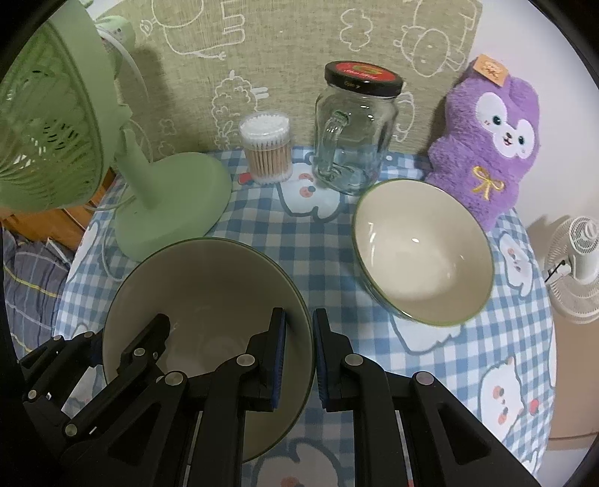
When the checked cloth at (329, 239) and the jar at (353, 135) are compared by camera distance, the farther is the checked cloth.
The distance from the camera to the surface at (179, 128) is 26 cm.
As the crow flies, the checked cloth at (329, 239) to the jar at (353, 135) is 11 cm.
The distance between the lens and the surface at (456, 128) is 19 cm.
